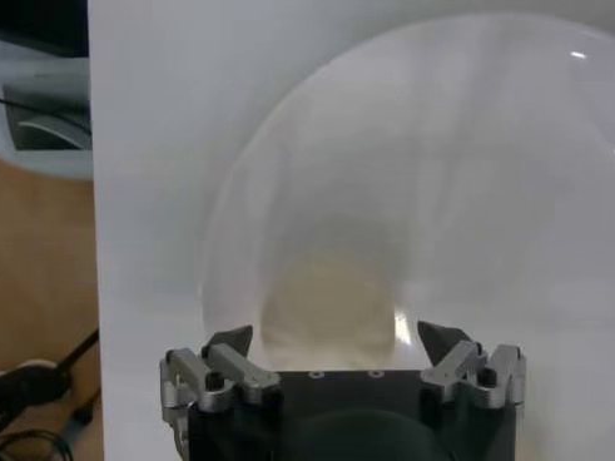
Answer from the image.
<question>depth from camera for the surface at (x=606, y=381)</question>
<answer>The depth is 23.7 centimetres.</answer>
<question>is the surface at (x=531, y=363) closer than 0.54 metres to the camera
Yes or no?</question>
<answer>yes</answer>
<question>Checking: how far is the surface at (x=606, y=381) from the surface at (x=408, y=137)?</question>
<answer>They're about 18.7 centimetres apart.</answer>
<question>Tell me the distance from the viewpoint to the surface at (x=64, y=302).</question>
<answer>Around 105.8 centimetres.</answer>
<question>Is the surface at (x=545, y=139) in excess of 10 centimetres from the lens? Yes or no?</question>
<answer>yes</answer>
